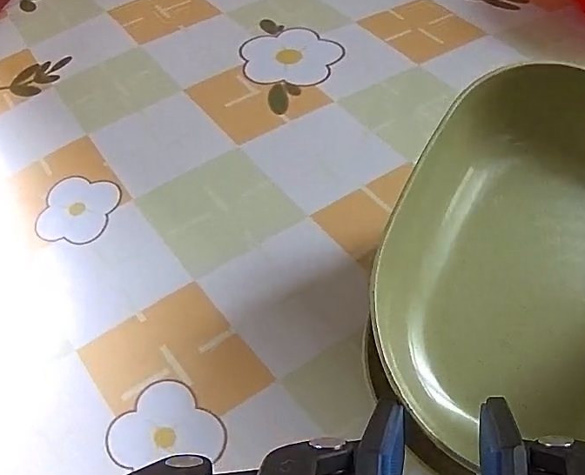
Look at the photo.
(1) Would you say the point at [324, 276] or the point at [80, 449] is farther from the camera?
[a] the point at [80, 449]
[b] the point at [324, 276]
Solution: b
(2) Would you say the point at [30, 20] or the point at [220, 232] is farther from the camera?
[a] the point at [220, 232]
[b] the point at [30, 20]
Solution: b
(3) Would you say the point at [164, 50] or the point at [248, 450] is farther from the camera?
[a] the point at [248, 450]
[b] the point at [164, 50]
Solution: b
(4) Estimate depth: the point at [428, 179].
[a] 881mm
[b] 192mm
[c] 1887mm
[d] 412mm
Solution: b
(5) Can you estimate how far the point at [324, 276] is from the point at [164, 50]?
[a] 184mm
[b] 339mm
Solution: a
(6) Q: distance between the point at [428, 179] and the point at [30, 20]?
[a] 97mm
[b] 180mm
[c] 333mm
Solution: c
